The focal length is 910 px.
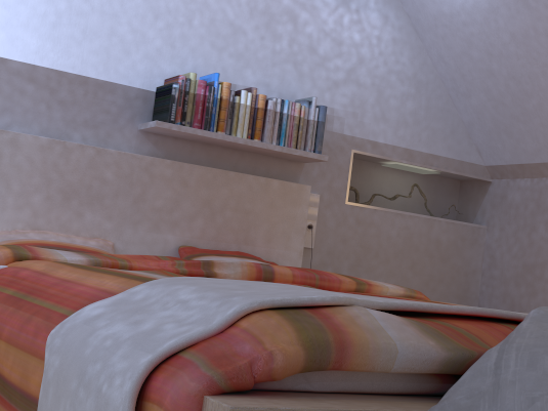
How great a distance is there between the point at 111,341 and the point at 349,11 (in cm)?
365

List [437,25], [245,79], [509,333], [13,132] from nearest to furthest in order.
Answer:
[509,333], [13,132], [245,79], [437,25]

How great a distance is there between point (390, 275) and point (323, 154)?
2.61 ft

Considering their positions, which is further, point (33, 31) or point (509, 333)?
point (33, 31)

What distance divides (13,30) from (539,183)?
2859 millimetres

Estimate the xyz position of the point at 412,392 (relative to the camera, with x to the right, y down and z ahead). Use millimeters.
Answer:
(236, 318, 1526)

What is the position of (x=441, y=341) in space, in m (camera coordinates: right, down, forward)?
(0.28, 0.23, 1.51)

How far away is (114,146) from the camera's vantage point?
4297mm

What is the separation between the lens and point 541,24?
171 inches

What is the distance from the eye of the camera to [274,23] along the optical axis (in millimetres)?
4694

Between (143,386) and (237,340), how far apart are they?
0.55 ft

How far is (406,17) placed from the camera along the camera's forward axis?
5094 millimetres

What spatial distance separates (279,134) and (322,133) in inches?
9.4

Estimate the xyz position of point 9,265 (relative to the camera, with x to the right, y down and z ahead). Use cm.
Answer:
(-81, 19, 288)

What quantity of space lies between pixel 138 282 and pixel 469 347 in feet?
2.57

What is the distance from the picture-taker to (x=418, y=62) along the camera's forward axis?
513cm

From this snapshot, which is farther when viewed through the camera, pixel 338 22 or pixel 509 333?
pixel 338 22

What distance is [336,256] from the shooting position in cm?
487

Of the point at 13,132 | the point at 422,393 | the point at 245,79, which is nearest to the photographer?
the point at 422,393

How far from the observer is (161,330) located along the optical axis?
151 cm

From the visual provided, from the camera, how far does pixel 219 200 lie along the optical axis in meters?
4.43

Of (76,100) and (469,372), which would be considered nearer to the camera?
(469,372)

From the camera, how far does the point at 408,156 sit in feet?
16.7
